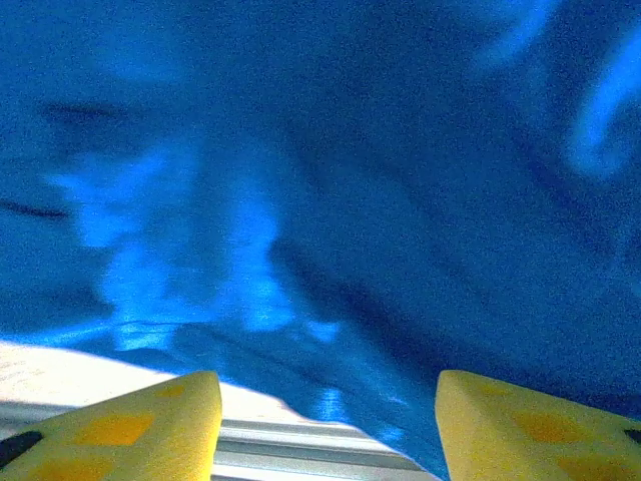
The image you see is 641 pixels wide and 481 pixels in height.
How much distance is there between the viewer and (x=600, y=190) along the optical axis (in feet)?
0.392

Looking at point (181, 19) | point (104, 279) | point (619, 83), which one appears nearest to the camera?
point (619, 83)

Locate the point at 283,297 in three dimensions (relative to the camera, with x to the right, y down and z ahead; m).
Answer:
(-0.015, 0.021, 0.157)

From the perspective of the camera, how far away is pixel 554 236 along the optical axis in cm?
12.7

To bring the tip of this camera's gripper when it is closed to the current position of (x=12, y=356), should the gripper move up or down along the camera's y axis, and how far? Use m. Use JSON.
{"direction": "down", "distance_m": 0.034}

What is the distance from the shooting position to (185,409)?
0.241 feet

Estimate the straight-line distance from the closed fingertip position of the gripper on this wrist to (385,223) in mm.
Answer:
67

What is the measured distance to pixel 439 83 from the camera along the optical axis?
118mm

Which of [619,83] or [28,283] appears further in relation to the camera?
[28,283]

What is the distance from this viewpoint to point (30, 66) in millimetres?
148

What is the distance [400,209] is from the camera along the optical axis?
0.138m

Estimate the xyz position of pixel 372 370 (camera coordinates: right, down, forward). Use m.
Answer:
(0.020, 0.051, 0.158)

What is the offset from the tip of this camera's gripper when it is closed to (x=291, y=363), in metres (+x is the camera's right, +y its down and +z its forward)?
(-0.015, 0.019, 0.083)

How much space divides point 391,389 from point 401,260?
0.055 metres

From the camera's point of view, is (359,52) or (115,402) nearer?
(115,402)

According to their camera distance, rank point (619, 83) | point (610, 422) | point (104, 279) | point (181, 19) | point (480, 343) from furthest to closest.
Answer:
point (104, 279) → point (480, 343) → point (181, 19) → point (619, 83) → point (610, 422)

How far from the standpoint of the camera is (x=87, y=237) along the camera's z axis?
17.5 cm

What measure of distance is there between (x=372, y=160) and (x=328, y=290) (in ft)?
0.169

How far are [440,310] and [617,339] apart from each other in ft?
0.200

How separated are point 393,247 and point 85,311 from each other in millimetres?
155

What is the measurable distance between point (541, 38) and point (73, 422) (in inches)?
5.58

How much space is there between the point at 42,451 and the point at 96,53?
0.134m

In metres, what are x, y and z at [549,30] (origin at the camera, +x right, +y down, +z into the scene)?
(0.062, -0.058, 0.106)

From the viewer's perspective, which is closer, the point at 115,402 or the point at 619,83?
the point at 115,402

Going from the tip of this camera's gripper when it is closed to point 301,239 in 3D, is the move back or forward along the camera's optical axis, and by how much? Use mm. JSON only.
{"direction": "forward", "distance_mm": 54}

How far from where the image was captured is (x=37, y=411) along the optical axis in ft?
0.853

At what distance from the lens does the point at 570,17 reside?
10.4 cm
